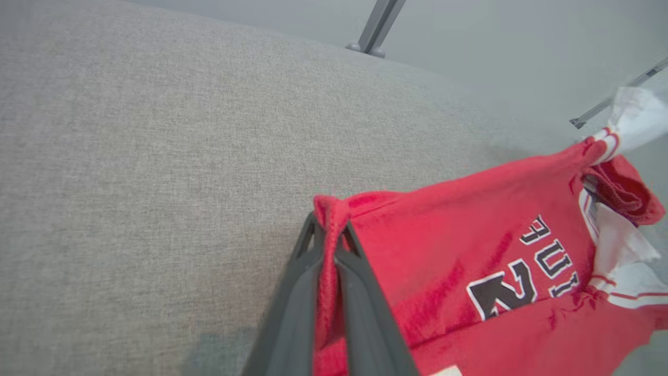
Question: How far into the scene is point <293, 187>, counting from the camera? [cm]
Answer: 17.5 cm

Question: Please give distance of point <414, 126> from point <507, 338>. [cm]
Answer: 19.0 cm

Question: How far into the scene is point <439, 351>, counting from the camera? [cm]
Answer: 14.7 cm

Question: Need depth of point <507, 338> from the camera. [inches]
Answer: 6.5 in

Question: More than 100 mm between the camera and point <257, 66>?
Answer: Yes

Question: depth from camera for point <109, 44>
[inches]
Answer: 7.0 in

